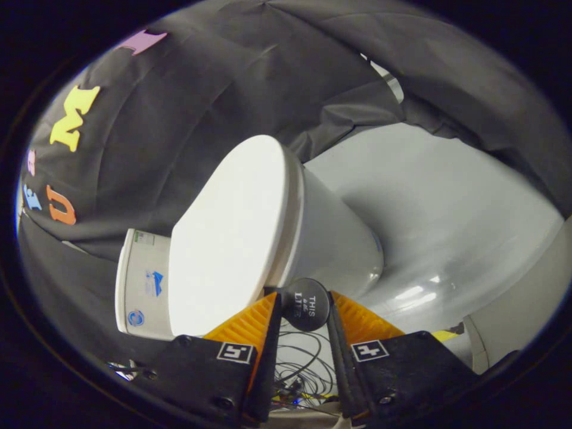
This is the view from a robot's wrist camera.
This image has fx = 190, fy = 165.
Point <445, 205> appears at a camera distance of 13.6 inches.
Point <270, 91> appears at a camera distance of 23.9 inches.
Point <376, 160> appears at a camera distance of 22.6 inches.
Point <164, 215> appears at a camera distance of 39.1 inches.
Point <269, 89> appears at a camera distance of 23.6 inches.
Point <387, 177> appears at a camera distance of 20.3 inches.
